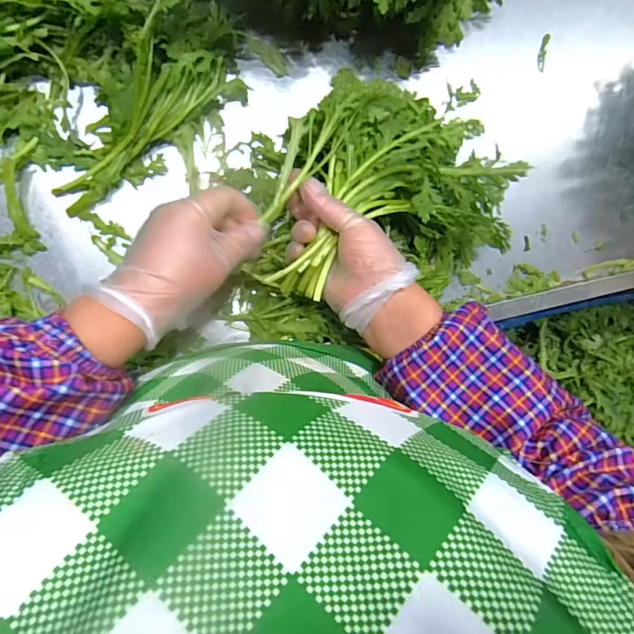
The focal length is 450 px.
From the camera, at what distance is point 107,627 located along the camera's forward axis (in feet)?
0.395

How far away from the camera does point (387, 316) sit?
34.2 centimetres

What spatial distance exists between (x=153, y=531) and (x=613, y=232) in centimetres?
56.7

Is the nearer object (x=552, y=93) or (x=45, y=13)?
(x=45, y=13)

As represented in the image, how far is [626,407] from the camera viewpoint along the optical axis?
2.005 feet

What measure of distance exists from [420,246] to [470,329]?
138mm

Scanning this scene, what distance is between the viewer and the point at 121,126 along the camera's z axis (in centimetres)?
40.7

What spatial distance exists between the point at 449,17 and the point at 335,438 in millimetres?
406

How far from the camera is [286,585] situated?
0.139m

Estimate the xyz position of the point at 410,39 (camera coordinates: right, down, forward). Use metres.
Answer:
(0.098, -0.290, 0.468)

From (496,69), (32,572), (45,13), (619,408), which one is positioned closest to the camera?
(32,572)

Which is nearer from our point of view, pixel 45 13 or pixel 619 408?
pixel 45 13

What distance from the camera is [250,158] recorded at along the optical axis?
1.470 ft

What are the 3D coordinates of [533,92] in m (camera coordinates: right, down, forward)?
(0.239, -0.249, 0.495)

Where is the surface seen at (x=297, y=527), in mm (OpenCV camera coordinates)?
(-6, 70, 148)

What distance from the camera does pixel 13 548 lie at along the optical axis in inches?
5.44

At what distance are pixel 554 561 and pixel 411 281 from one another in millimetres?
216

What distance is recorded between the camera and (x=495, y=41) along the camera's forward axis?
1.621 feet

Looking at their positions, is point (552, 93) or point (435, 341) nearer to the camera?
point (435, 341)

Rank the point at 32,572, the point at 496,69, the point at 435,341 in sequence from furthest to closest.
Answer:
the point at 496,69 → the point at 435,341 → the point at 32,572

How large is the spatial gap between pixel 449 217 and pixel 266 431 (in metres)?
0.319

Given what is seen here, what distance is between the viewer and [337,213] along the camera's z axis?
0.351 m

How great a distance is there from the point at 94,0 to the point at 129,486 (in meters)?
0.423
